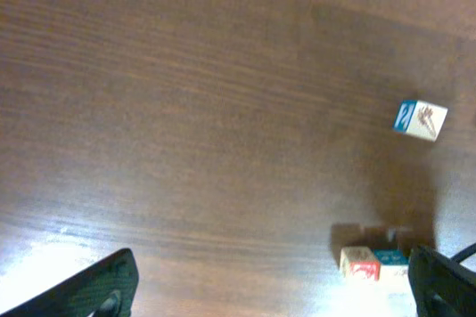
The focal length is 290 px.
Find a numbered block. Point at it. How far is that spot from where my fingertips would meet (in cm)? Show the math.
Where the fingertips would meet: at (271, 263), depth: about 9.5 cm
Numbered block: at (420, 119), depth: about 26.0 cm
Forward = object depth - fingertip depth = 26.0 - 9.5 = 16.5 cm
Right of the fingertips: about 13.2 cm
Down from the fingertips: about -7.1 cm
Straight-line distance = sqrt(forward^2 + right^2 + down^2) = sqrt(16.5^2 + 13.2^2 + (-7.1)^2) = 22.3 cm
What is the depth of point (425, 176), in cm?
30.4
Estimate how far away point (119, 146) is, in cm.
28.1
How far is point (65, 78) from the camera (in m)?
0.27
